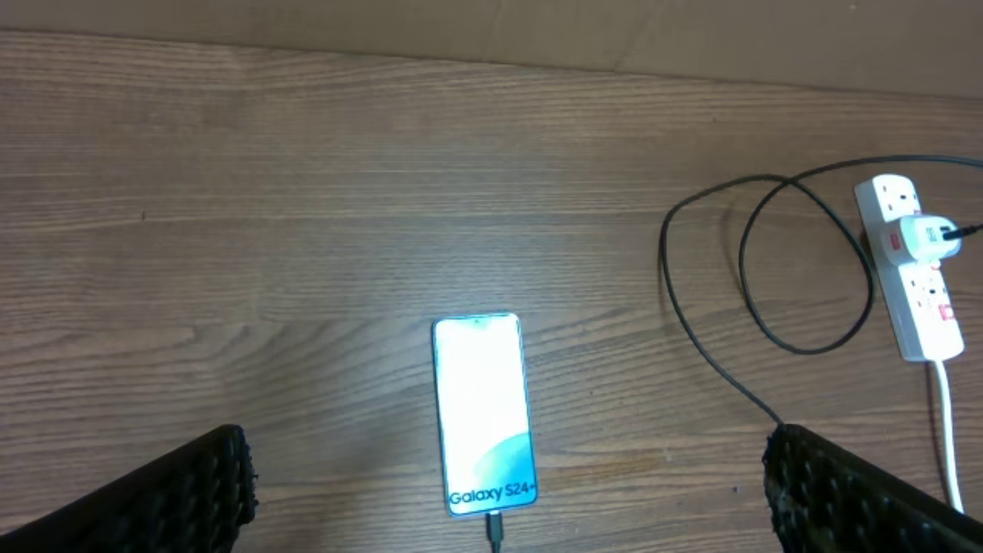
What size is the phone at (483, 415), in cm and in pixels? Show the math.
Physical size ≈ 15.7 cm
Edge pixels: (473, 316), (493, 510)
Size in the image = √((493 - 473)² + (510 - 316)²) = 195 px
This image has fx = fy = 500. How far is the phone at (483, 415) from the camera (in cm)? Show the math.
Distance from the camera = focal length × physical size / size in the image = 500 × 15.7 / 195 = 40.3 cm
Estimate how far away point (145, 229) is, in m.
0.39
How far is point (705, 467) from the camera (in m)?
0.46
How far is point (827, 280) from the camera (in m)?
0.54
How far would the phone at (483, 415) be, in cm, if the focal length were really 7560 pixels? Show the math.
Distance from the camera = focal length × physical size / size in the image = 7560 × 15.7 / 195 = 608.7 cm
